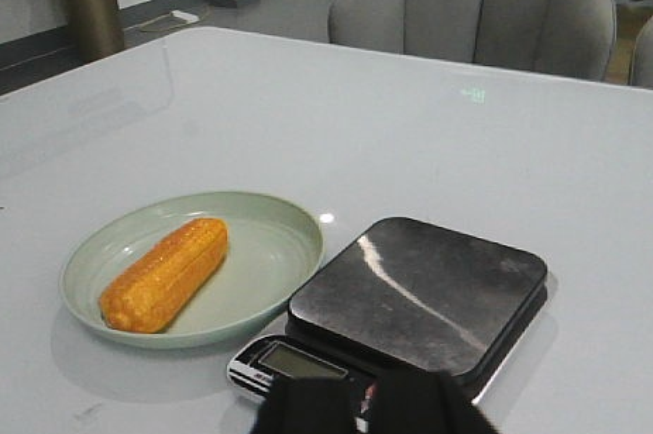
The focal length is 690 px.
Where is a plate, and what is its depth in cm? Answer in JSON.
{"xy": [275, 241], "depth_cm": 57.4}
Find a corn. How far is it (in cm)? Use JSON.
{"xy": [150, 293], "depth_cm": 46.8}
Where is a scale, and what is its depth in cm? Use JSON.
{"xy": [420, 295], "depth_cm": 45.1}
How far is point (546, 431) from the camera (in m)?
0.400
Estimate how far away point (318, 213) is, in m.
0.627
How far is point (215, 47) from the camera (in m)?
1.087
